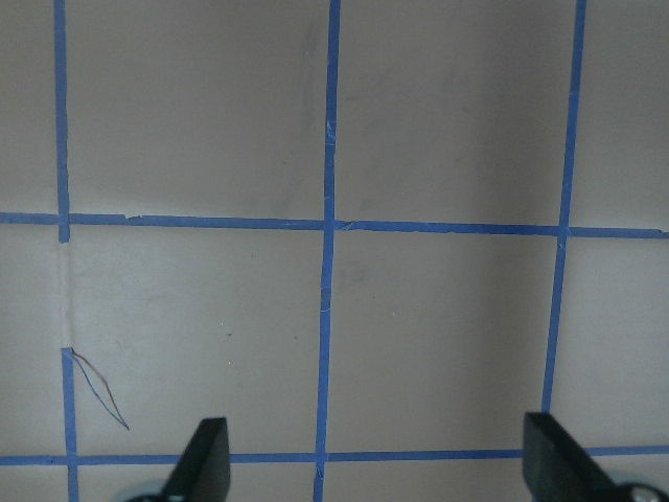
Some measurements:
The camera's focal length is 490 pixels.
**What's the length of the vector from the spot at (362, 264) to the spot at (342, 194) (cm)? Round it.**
about 7 cm

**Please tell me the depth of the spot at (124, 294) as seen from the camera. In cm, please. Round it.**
about 46 cm

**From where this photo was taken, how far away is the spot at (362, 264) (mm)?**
about 479 mm

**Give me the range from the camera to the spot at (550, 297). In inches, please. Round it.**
about 20 in

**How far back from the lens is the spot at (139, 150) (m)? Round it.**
about 0.45 m

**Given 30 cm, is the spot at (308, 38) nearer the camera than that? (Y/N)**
N

